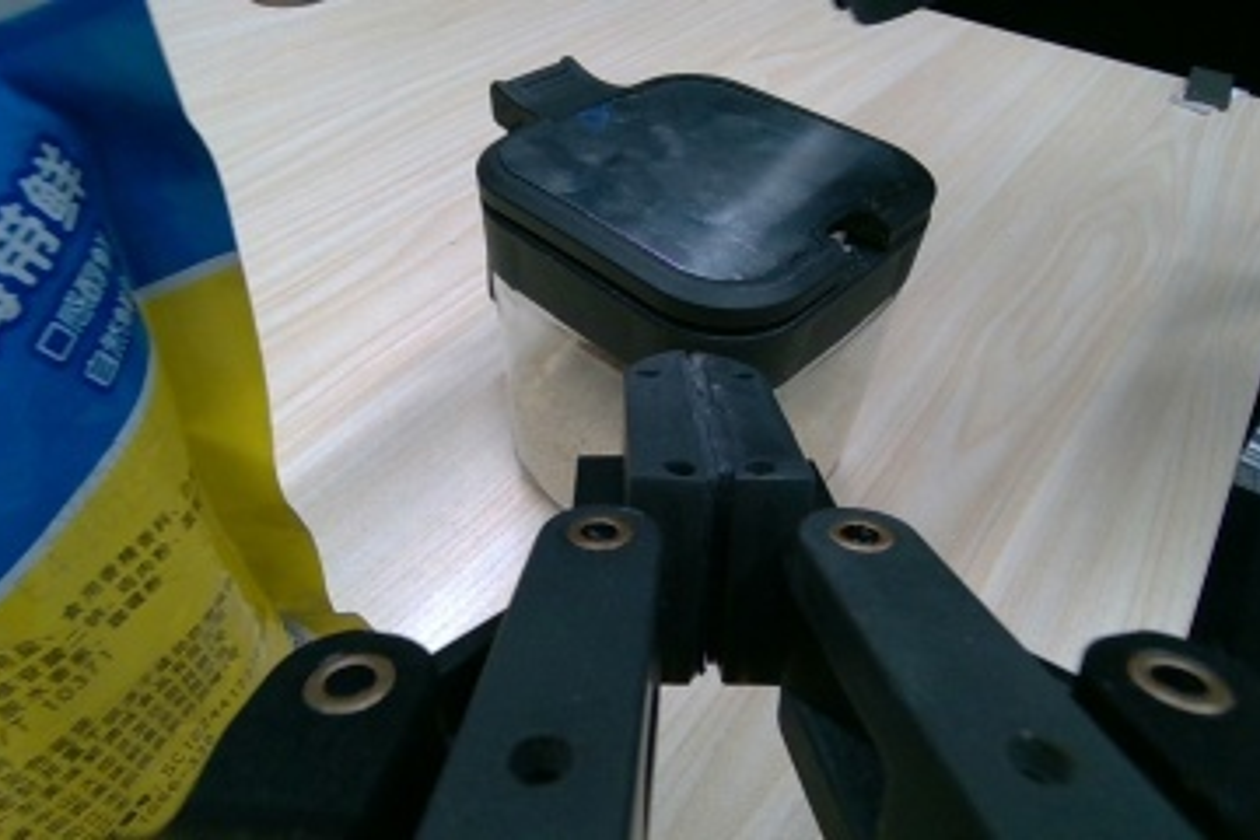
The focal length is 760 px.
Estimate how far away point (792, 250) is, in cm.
12.8
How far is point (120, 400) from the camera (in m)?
0.073
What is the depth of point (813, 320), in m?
0.132
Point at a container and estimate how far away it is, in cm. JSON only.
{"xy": [705, 218], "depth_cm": 13.3}
